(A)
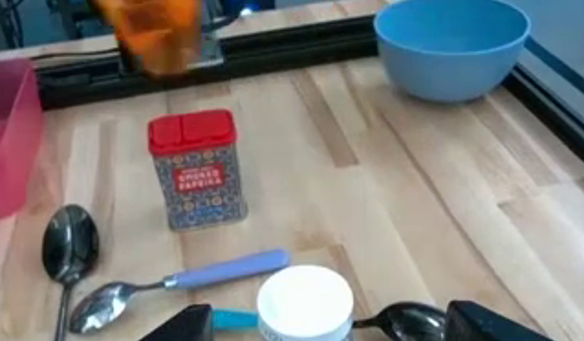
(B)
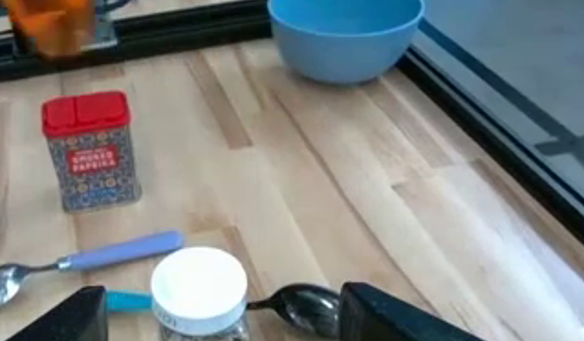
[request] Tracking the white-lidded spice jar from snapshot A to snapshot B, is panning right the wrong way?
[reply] Yes.
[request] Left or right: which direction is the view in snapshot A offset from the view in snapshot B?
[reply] Left.
